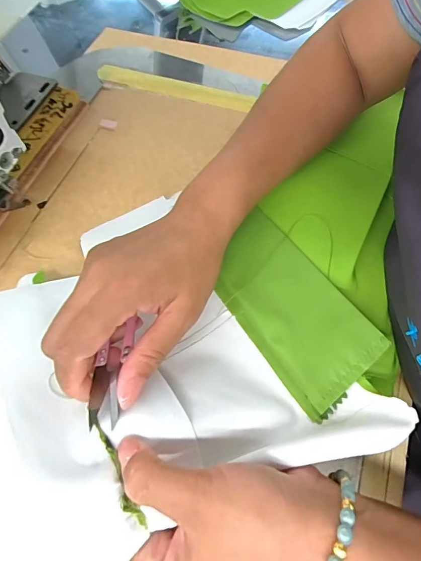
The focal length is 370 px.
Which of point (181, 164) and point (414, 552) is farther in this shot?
point (181, 164)

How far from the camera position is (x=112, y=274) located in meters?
0.24

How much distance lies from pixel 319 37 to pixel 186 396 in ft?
1.03

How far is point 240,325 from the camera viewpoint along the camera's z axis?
0.30 meters

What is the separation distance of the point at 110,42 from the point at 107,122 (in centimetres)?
14.6

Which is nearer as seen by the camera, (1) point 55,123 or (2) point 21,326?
(2) point 21,326

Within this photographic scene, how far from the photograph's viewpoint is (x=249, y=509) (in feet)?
0.67

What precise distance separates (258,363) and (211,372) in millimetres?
35

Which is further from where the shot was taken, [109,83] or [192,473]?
[109,83]

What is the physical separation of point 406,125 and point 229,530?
265mm

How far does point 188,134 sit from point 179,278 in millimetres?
206

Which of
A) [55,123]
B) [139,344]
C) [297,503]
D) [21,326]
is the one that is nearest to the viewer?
[297,503]

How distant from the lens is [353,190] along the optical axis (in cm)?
32.4

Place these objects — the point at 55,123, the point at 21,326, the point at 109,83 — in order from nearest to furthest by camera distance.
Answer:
the point at 21,326 < the point at 55,123 < the point at 109,83

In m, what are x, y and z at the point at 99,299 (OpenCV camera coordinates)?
(-0.060, 0.006, 0.233)

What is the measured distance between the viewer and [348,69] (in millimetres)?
285

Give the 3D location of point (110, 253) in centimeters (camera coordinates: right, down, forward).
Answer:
(-6.1, -2.2, 25.4)

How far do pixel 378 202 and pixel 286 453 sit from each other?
214mm

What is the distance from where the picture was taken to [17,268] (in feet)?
1.21

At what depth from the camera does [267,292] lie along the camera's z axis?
29.3 centimetres

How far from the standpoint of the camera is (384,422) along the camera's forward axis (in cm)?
23.5

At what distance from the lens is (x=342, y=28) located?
282mm

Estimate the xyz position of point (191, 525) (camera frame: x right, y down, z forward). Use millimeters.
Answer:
(-4, 108, 207)
